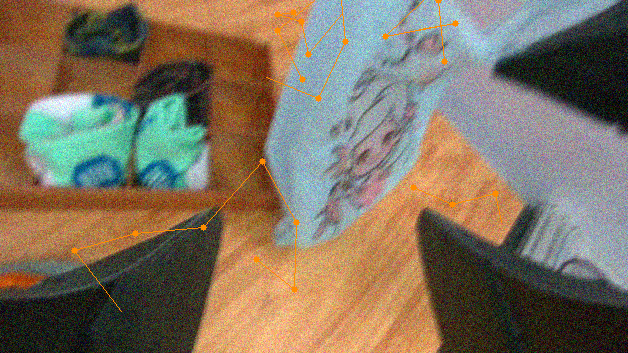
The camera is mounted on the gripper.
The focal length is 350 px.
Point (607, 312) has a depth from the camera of 0.051 meters.
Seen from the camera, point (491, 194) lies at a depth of 0.652 meters.
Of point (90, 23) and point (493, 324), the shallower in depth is point (493, 324).
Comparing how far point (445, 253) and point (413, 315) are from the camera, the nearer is point (445, 253).
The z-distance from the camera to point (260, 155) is 0.496 meters.
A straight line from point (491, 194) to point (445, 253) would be 0.610 meters long.
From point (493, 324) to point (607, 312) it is 0.036 meters.
